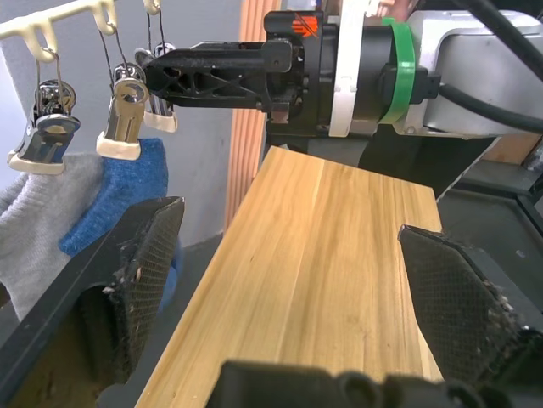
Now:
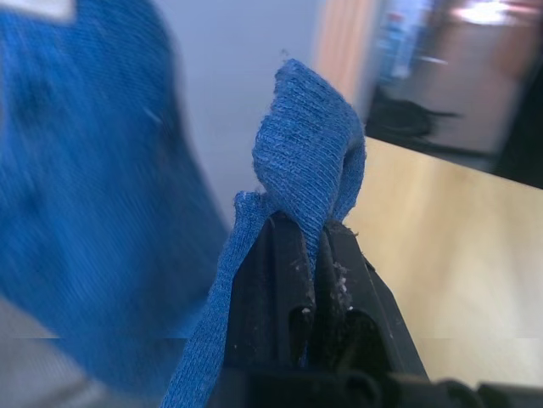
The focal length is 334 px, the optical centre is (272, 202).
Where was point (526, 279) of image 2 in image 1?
[383, 241]
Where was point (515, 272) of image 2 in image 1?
[377, 238]
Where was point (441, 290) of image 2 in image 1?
[336, 256]
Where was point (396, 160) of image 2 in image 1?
[299, 169]
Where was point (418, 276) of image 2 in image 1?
[322, 250]
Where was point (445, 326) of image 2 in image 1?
[340, 277]
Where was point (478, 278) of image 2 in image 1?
[357, 245]
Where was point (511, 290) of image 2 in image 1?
[375, 249]
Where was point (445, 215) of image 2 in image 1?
[334, 206]
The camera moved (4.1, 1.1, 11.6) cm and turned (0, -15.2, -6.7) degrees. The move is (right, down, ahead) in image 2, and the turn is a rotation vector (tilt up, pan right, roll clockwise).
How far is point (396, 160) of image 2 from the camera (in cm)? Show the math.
Same point in image 1: (299, 169)
Lens distortion: small
Corrected for the turn = (299, 169) rotated by (0, 15.2, 6.7) degrees = (396, 176)
Parallax in y = 176 - 160 = 16 px
Pixels from centre = 176 - 202 = -26 px
Depth = (focal length · move down - pixels from centre · move ahead) / parallax = (334 · 1.1 - (-26) · 11.6) / 16 = (367.4 - (-301.6)) / 16 = 669 / 16 = 41.8 cm
